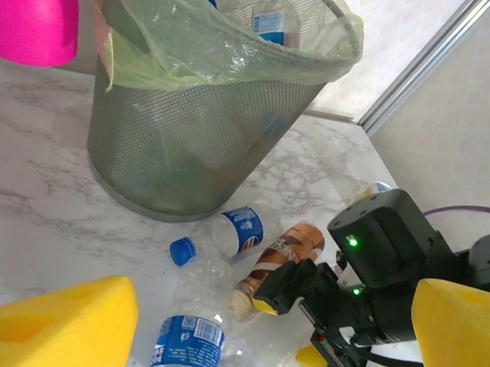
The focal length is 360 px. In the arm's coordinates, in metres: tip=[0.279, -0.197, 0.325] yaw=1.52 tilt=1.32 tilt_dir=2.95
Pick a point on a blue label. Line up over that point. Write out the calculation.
Blue label: pixel (187, 343)
Going straight down, the gripper lands: below the picture
Offset right in the picture: about 0.048 m
Offset up in the picture: about 0.074 m
Picture right, in the arm's axes = (cos(yaw), sin(yaw)) = (cos(1.52), sin(1.52)) = (0.051, 0.999)
Picture up, in the arm's axes = (-sin(yaw), cos(yaw)) = (-0.999, 0.051)
Move = offset right * picture right + offset up * picture up = 0.048 * (0.051, 0.999) + 0.074 * (-0.999, 0.051) = (-0.071, 0.052) m
Target = tip + move = (0.279, -0.197) + (-0.071, 0.052) = (0.208, -0.145) m
Length of the move = sqrt((-0.071)^2 + 0.052^2) = 0.088 m
Already lined up (within 0.02 m)? 0.088 >= 0.02, so no
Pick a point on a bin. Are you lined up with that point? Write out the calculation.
Bin: pixel (192, 143)
Going straight down, the gripper lands: below the picture
Offset right in the picture: about -0.008 m
Offset up in the picture: about 0.228 m
Picture right, in the arm's axes = (cos(yaw), sin(yaw)) = (cos(1.52), sin(1.52)) = (0.051, 0.999)
Picture up, in the arm's axes = (-sin(yaw), cos(yaw)) = (-0.999, 0.051)
Move = offset right * picture right + offset up * picture up = -0.008 * (0.051, 0.999) + 0.228 * (-0.999, 0.051) = (-0.228, 0.004) m
Target = tip + move = (0.279, -0.197) + (-0.228, 0.004) = (0.051, -0.193) m
Length of the move = sqrt((-0.228)^2 + 0.004^2) = 0.228 m
Lined up (within 0.02 m)? 0.228 >= 0.02, so no
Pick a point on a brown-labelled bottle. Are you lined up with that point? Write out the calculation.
Brown-labelled bottle: pixel (286, 253)
Going straight down, the gripper lands: below the picture
Offset right in the picture: about 0.157 m
Offset up in the picture: about 0.208 m
Picture right, in the arm's axes = (cos(yaw), sin(yaw)) = (cos(1.52), sin(1.52)) = (0.051, 0.999)
Picture up, in the arm's axes = (-sin(yaw), cos(yaw)) = (-0.999, 0.051)
Move = offset right * picture right + offset up * picture up = 0.157 * (0.051, 0.999) + 0.208 * (-0.999, 0.051) = (-0.200, 0.167) m
Target = tip + move = (0.279, -0.197) + (-0.200, 0.167) = (0.079, -0.030) m
Length of the move = sqrt((-0.200)^2 + 0.167^2) = 0.261 m
Lined up (within 0.02 m)? 0.261 >= 0.02, so no
